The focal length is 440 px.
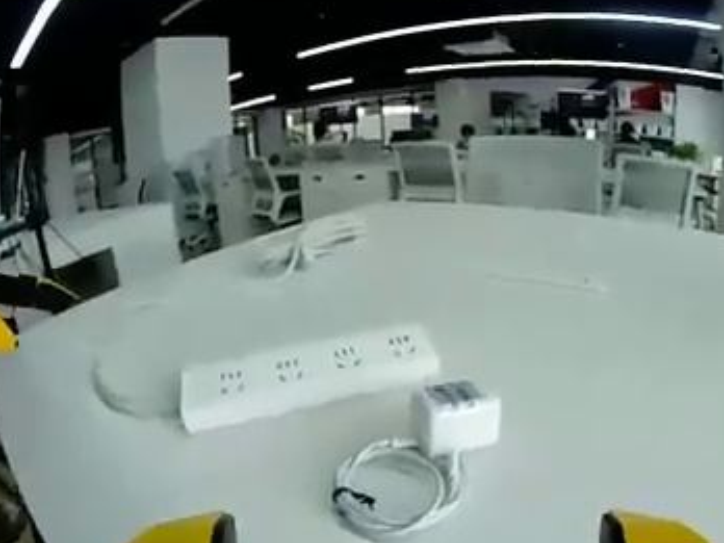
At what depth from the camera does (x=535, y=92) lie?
16.443ft

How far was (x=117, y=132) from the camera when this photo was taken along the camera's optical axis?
4873 millimetres

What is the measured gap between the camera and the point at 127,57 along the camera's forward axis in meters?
4.558

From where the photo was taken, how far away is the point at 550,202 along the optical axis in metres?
1.271

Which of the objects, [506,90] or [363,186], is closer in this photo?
[363,186]

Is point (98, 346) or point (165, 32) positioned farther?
point (165, 32)

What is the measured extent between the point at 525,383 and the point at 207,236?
14.777 feet

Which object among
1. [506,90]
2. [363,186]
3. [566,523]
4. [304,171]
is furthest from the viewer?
[506,90]

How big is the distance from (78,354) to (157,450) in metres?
0.279

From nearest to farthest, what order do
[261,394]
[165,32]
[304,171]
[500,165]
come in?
[261,394]
[500,165]
[304,171]
[165,32]

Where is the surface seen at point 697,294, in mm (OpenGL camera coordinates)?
(436, -15, -453)

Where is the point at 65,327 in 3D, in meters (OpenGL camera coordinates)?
(-0.467, -0.068, -0.571)

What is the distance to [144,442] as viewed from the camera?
0.956 ft

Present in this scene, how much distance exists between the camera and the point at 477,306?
476 millimetres

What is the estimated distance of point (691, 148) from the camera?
377.5 cm

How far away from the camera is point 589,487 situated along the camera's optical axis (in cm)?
20.2

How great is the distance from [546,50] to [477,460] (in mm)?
5896

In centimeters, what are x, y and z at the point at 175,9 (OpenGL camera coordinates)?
(-214.0, 297.1, -396.5)

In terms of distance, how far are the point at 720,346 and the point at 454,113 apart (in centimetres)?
556.9

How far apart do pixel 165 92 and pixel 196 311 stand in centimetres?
473.7

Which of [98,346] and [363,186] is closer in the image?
[98,346]

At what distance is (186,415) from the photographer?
0.953 ft

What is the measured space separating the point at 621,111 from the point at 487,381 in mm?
5809
